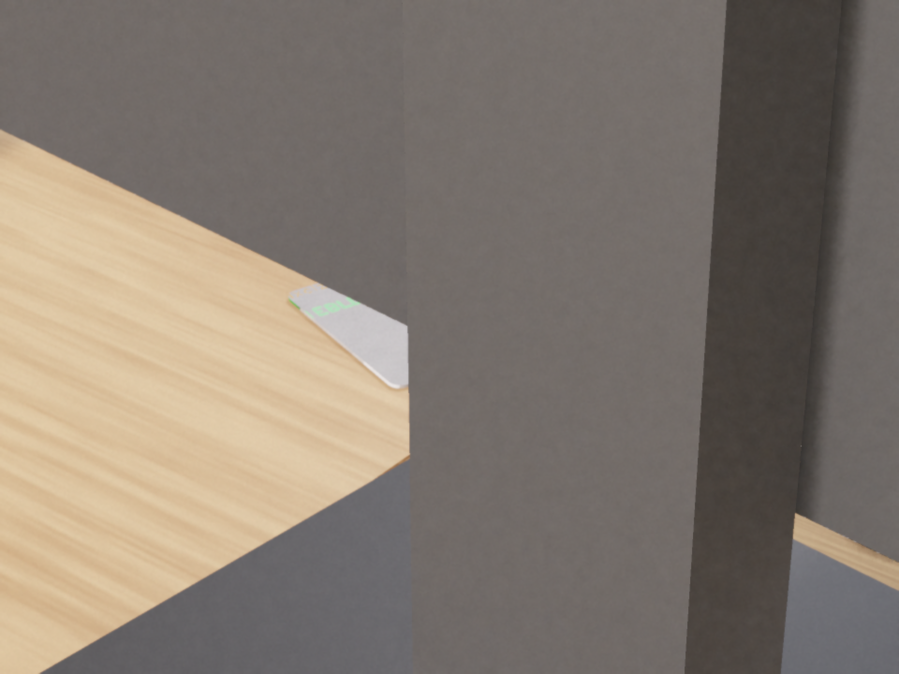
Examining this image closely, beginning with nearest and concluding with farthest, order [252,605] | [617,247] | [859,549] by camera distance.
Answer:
[617,247], [252,605], [859,549]

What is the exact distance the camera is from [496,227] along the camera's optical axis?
0.314 m

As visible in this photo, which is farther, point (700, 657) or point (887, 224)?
point (700, 657)

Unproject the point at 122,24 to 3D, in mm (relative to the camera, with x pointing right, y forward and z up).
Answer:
(-59, 405, 56)

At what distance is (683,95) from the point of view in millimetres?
280

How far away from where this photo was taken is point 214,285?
22.53 inches

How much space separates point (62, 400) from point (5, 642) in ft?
0.298

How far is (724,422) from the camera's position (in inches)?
12.01

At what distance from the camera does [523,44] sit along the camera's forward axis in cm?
29.7

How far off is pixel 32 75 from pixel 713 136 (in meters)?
0.192

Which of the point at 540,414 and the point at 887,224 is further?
the point at 540,414

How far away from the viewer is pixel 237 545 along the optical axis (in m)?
0.475

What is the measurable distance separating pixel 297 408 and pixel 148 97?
131mm

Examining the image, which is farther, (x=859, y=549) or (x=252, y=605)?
(x=859, y=549)

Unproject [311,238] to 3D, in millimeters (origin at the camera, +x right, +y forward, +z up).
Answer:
(-24, 389, 17)

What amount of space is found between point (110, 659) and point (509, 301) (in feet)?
0.481

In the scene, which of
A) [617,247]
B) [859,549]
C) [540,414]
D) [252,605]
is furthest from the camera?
[859,549]

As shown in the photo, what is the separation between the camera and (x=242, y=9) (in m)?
0.379

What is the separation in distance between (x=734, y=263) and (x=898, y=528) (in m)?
0.053

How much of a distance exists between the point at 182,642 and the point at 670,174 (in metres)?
0.183

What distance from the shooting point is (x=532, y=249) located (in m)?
0.310

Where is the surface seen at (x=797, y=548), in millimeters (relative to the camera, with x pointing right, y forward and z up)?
(71, 457, -43)

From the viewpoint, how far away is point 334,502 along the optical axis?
18.55 inches
